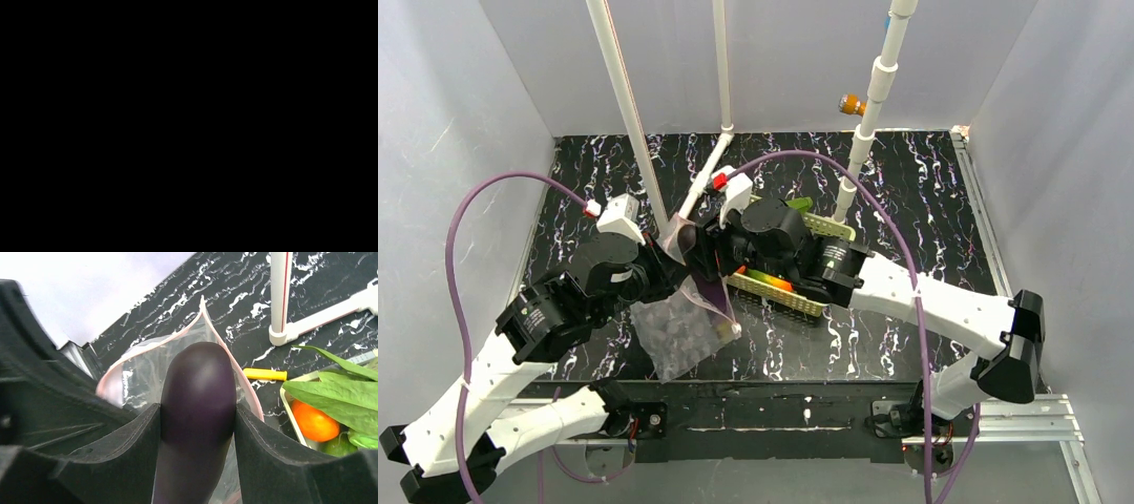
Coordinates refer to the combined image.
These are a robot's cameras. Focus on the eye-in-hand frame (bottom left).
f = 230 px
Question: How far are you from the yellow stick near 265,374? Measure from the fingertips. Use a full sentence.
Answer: Measured from the fingertips, the yellow stick near 265,374 is 12.5 in away.

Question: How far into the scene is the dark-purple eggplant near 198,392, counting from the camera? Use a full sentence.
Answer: In this image, the depth of the dark-purple eggplant near 198,392 is roughly 4.7 in.

